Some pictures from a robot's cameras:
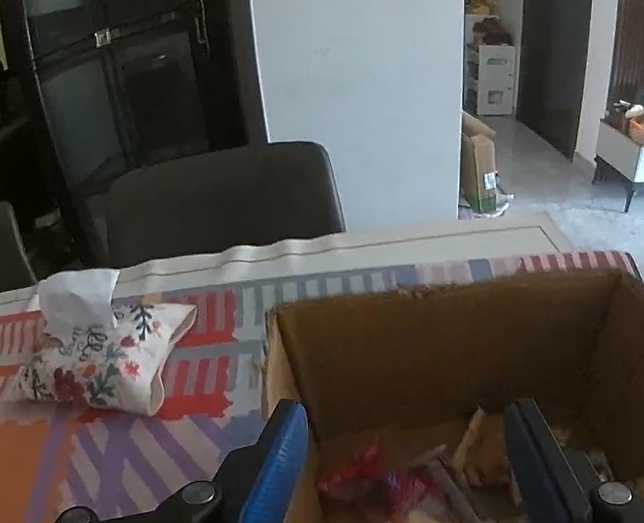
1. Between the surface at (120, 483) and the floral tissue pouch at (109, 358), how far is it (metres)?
Around 0.114 meters.
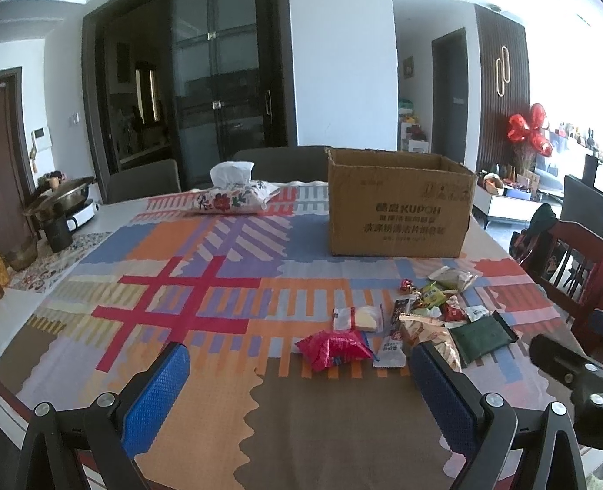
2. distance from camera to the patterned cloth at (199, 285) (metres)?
Around 0.377 meters.
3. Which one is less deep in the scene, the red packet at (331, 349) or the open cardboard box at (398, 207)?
The red packet.
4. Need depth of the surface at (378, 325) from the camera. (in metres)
Around 0.289 meters.
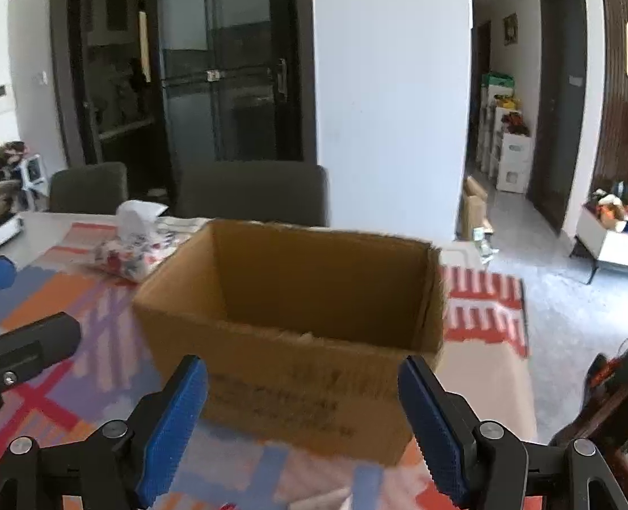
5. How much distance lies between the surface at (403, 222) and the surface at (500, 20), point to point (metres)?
Around 3.851 meters.
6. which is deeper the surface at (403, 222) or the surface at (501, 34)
The surface at (501, 34).
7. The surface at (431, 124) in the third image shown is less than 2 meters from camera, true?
Yes.
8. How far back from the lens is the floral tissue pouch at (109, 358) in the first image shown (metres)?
Around 0.379 meters.
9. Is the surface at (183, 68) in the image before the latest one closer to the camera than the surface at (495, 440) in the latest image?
No.
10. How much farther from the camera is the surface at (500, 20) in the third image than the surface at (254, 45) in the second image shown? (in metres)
1.896 meters.
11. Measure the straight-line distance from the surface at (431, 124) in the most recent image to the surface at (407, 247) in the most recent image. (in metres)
Around 1.112 meters.
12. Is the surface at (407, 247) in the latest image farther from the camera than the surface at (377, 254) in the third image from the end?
No.
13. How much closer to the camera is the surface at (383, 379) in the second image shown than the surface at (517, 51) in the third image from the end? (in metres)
2.702 meters.
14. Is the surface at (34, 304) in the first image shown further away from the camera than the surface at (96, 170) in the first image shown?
No.
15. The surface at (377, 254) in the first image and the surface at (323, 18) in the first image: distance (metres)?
Around 0.865 meters.
